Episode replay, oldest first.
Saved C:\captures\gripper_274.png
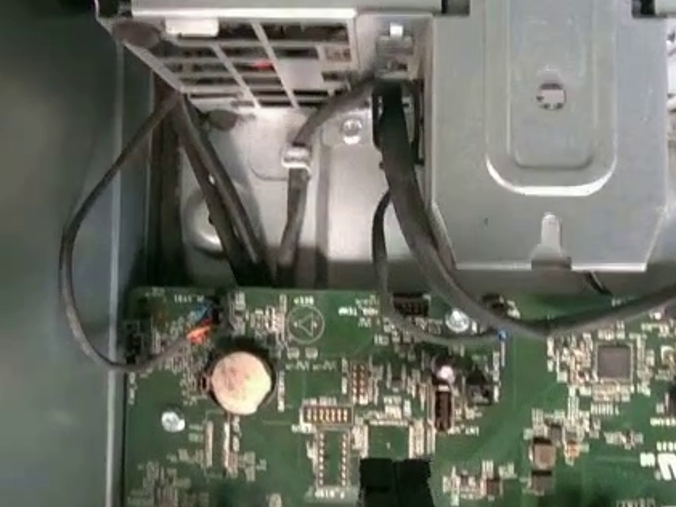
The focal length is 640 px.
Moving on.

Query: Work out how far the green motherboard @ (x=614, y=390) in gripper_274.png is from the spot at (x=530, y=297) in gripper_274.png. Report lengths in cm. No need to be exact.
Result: 4 cm.
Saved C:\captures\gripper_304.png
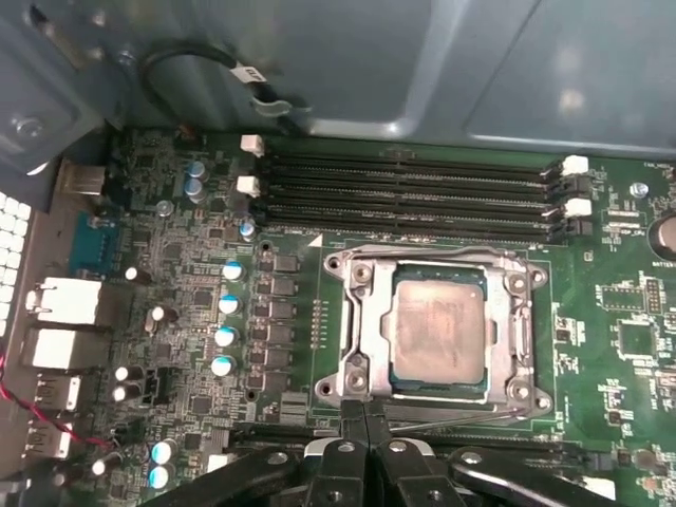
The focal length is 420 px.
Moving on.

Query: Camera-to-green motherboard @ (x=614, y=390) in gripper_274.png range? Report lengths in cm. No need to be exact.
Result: 21 cm.
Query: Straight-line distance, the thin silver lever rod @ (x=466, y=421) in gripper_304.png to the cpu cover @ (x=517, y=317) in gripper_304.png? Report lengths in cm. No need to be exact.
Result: 5 cm.
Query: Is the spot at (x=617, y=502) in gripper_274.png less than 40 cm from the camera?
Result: Yep.
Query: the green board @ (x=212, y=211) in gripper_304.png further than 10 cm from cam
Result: Yep.
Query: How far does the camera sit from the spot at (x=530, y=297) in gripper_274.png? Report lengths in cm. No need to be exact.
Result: 21 cm.
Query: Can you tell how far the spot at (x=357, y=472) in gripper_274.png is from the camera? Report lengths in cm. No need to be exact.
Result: 21 cm.
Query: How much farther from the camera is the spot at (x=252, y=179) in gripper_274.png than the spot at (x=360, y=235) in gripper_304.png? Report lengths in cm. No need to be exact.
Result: 4 cm.
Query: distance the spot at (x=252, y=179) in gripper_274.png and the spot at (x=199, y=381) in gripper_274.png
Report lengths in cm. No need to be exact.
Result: 7 cm.
